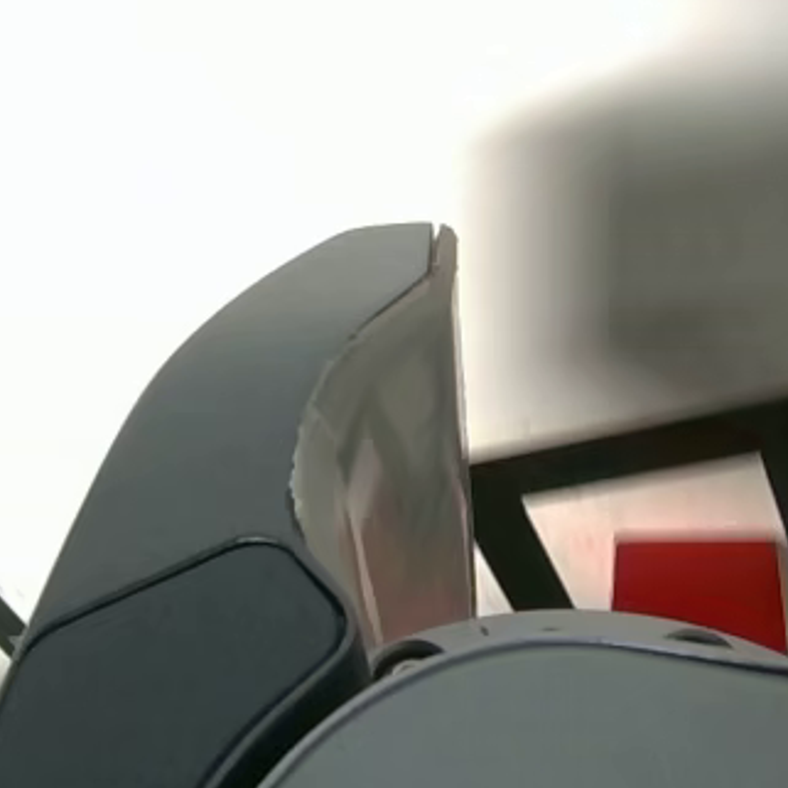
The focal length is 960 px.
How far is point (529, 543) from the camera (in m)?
0.26
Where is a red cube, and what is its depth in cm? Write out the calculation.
Location: (700, 587)
Edges: (615, 584), (781, 592)
Span in the image = sqrt((781 - 615)**2 + (592 - 584)**2) = 166 px
Actual span ~ 4.1 cm
Depth = focal length * actual span / span in the image = 960 * 4.1 / 166 = 23.7 cm
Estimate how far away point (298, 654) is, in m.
0.07
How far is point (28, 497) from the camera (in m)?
0.29
